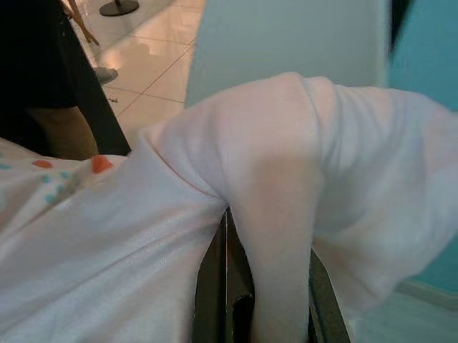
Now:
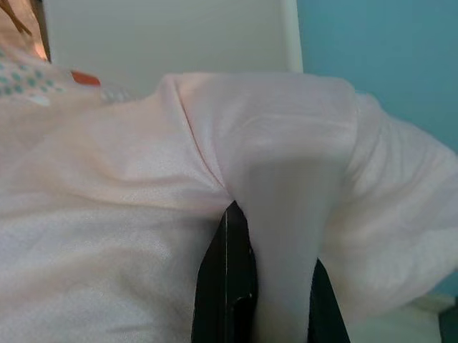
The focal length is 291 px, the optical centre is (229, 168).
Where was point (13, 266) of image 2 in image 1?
out of view
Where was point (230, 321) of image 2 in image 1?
on the gripper
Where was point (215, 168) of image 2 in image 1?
moved
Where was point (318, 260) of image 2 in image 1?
on the gripper
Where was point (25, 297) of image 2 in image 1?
out of view
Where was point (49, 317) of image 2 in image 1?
out of view
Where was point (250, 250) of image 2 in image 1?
on the gripper
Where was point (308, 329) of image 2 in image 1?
on the gripper
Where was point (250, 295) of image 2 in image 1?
on the gripper
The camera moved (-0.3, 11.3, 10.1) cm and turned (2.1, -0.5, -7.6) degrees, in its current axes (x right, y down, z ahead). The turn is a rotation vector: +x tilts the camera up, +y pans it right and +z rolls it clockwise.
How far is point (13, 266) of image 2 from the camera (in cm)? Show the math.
In image 1: out of view, so can't triangulate
Depth: about 8.1 cm
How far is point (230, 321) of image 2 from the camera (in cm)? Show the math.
In image 1: it moves with the camera, so can't triangulate
Depth: about 6.1 cm
